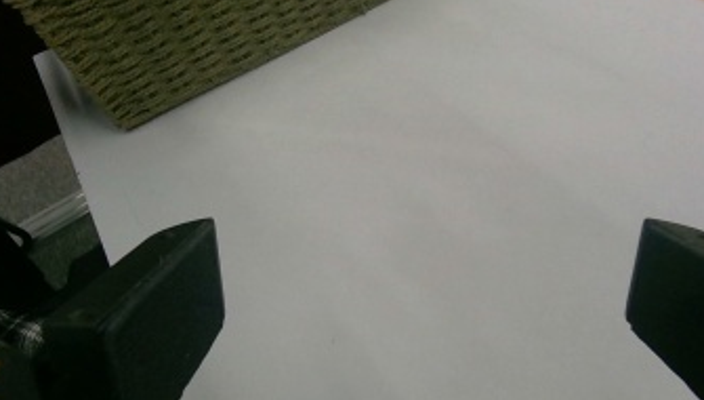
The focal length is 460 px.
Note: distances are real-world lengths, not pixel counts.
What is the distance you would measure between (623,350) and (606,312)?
21mm

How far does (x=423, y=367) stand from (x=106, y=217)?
9.97 inches

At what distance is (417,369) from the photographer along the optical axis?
0.238 metres

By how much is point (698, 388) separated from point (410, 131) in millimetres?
279

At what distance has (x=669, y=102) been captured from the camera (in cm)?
31.1

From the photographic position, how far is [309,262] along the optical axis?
0.951ft

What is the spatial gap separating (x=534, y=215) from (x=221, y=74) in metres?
0.282

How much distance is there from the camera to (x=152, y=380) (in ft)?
0.225

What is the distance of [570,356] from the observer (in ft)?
0.740

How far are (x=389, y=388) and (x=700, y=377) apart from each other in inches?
7.09

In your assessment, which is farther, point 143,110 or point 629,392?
point 143,110

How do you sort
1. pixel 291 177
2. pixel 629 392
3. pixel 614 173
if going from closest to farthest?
1. pixel 629 392
2. pixel 614 173
3. pixel 291 177

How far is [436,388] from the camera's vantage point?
0.231 metres

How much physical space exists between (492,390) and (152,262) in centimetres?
20.1

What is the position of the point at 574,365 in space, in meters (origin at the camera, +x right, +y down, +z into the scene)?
(0.114, 0.085, 0.223)

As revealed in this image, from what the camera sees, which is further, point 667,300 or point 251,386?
point 251,386

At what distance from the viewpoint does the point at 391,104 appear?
0.360 metres

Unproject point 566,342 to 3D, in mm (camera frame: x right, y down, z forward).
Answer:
(113, 75, 230)

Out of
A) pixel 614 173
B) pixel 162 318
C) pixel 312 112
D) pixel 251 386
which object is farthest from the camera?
pixel 312 112

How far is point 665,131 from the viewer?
0.973 ft

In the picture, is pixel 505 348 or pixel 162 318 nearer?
pixel 162 318

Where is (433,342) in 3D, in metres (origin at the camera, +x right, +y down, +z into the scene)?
(0.045, 0.078, 0.245)

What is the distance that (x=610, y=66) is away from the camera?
1.121ft
